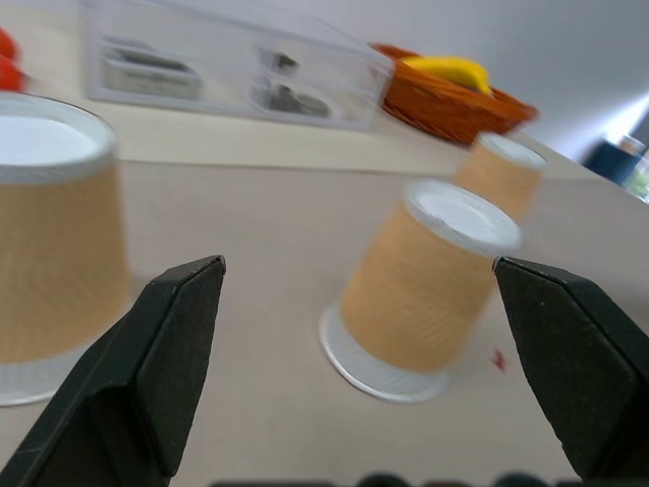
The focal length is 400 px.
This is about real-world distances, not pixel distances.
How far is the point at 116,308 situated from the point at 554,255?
1.201 ft

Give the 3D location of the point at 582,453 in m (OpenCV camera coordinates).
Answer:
(0.045, 0.037, 0.070)

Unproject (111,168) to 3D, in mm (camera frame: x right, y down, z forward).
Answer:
(-70, -25, 132)

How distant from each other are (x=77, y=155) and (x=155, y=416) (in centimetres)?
9.1

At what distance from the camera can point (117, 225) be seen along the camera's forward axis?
145 millimetres

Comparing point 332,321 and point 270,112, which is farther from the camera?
point 270,112

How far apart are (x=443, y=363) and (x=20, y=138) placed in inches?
7.07

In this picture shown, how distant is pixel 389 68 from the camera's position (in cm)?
47.0

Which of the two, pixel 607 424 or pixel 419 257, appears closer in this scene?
pixel 607 424

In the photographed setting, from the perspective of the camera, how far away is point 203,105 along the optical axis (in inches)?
15.50

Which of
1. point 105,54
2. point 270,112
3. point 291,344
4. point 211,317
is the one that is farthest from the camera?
point 270,112

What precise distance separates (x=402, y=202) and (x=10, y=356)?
14.8 cm

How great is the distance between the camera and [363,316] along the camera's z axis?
17.5 cm

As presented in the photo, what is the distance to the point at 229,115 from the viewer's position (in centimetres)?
41.2

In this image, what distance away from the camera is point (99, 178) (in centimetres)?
12.7

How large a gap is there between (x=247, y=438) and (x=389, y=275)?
83mm

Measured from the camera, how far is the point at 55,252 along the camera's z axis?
0.12 meters

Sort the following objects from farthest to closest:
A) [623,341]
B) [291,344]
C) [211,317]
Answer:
1. [291,344]
2. [211,317]
3. [623,341]

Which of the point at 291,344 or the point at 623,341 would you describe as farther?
the point at 291,344

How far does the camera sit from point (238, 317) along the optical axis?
19.7 cm

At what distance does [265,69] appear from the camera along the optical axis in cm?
40.5

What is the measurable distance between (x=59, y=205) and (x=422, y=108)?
0.53 m

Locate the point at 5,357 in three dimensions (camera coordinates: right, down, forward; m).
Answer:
(-0.103, 0.037, 0.129)
